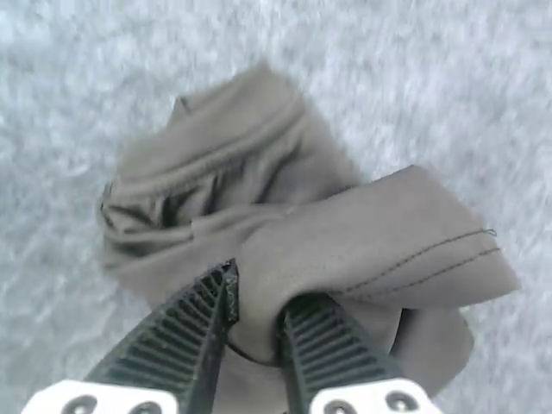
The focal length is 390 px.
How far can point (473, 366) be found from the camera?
222mm

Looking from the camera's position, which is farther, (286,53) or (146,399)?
(286,53)

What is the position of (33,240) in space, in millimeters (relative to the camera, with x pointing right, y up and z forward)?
(-114, -17, 187)

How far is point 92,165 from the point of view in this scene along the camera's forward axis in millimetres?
185

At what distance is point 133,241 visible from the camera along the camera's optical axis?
0.161m

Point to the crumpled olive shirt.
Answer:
(285, 216)

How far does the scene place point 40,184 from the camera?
0.184 meters

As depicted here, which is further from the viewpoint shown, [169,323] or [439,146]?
[439,146]

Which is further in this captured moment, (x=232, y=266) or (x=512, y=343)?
(x=512, y=343)

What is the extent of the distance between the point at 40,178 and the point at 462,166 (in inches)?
8.27

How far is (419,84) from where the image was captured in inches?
7.88

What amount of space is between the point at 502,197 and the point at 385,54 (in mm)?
99

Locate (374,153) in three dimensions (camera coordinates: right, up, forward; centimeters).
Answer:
(5.2, 2.6, 20.1)

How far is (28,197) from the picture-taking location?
0.184 m

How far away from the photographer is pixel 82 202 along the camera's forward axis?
0.187 m

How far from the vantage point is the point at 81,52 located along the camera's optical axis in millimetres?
178

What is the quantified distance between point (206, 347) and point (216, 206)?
8.0 centimetres

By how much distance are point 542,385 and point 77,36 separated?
0.314m
